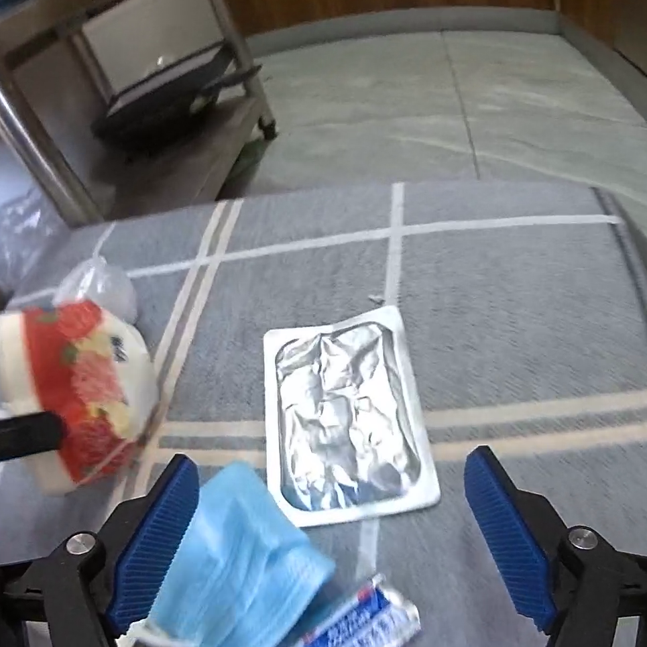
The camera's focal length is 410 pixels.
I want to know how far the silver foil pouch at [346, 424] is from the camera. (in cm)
approx. 17.6 cm
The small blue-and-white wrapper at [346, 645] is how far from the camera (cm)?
approx. 11.7 cm
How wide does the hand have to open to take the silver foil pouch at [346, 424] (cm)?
approx. 7.0 cm
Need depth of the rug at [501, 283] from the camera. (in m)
approx. 0.196 m
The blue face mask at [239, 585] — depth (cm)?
approx. 11.8 cm
